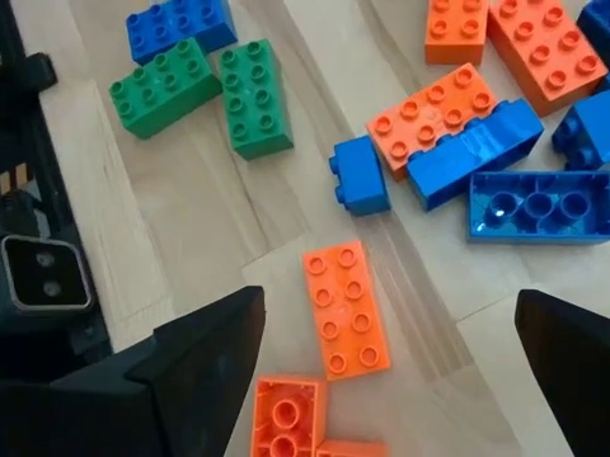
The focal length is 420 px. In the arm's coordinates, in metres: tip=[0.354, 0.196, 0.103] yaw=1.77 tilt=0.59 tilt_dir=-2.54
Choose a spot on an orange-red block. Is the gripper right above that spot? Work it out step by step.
Orange-red block: pixel (348, 311)
Where the gripper would land: (430, 304)
Gap right in the image ≈ -0.037 m
Gap up in the image ≈ -0.004 m
Image right, in the arm's axes = (cos(yaw), sin(yaw)) = (cos(1.77), sin(1.77)) = (-0.198, 0.980)
Image up, in the arm's axes = (-sin(yaw), cos(yaw)) = (-0.980, -0.198)
Move = gap right × image right + gap up × image up = -0.037 × (-0.198, 0.980) + (-0.004) × (-0.980, -0.198) = (0.011, -0.035) m
New position = tip + move = (0.354, 0.196) + (0.011, -0.035) = (0.365, 0.161) m
Length of the move = √(0.011² + (-0.035)²) = 0.037 m
Lined up (within 0.02 m)? 0.037 ≥ 0.02, so no
